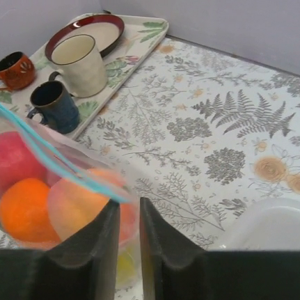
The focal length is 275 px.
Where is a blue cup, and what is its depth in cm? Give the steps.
Pixel: (55, 105)
Opposite edges: (32, 93), (79, 117)
Apparent span = sqrt((79 - 32)^2 + (117 - 93)^2) = 53 px
Physical span: about 9.0 cm
Depth = focal length * physical span / apparent span = 275 * 9.0 / 53 = 46.7 cm
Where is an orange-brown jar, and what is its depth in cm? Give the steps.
Pixel: (13, 71)
Opposite edges: (2, 59), (20, 90)
Apparent span = sqrt((20 - 2)^2 + (90 - 59)^2) = 36 px
Physical span: about 8.2 cm
Depth = focal length * physical span / apparent span = 275 * 8.2 / 36 = 62.6 cm
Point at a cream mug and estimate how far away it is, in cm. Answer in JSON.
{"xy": [79, 63], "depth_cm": 48.3}
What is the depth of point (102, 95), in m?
0.546
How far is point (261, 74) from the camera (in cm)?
47.4
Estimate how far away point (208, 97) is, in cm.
47.5
